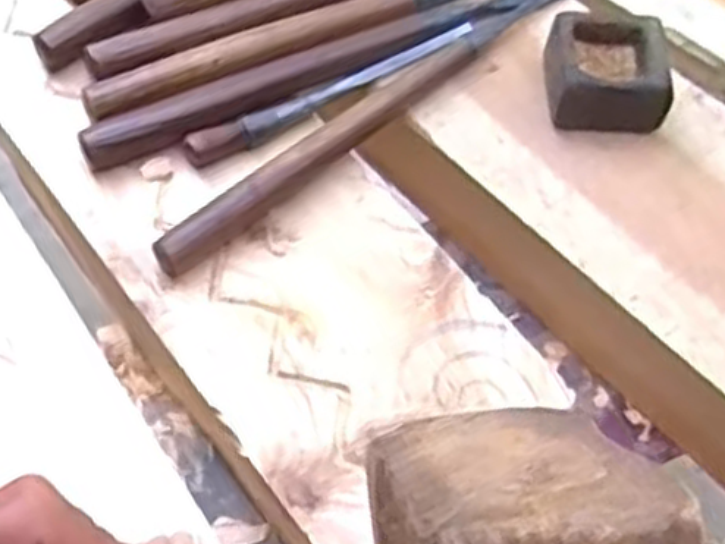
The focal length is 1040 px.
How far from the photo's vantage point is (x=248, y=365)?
40.5 cm

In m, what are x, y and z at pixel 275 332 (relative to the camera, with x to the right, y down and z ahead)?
(-0.035, 0.024, 0.415)

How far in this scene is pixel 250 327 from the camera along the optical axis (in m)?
0.414

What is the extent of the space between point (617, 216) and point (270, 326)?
15.3 centimetres

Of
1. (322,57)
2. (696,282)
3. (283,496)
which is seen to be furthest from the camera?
(322,57)

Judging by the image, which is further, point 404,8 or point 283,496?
point 404,8

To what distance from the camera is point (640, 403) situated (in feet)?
1.489

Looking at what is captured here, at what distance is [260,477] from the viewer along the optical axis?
38.0 centimetres

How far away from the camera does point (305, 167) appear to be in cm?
43.6

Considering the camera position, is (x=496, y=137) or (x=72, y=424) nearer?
(x=72, y=424)

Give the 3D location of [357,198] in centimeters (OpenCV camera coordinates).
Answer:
(-0.2, -3.1, 44.8)

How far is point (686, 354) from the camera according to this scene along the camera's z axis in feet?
1.348

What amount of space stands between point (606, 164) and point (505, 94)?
0.056 meters

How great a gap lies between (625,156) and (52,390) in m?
0.262

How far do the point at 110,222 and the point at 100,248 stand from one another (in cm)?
1.4

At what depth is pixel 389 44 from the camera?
47.8 centimetres

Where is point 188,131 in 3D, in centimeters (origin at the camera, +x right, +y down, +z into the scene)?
(-7.4, -6.0, 44.4)

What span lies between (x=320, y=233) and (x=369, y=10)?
11.7 centimetres

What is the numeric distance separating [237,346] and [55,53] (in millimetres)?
167

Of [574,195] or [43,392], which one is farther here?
[574,195]

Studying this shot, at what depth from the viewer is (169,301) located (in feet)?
1.360

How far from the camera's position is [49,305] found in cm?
42.1

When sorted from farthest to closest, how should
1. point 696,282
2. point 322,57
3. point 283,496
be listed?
point 322,57 > point 696,282 > point 283,496
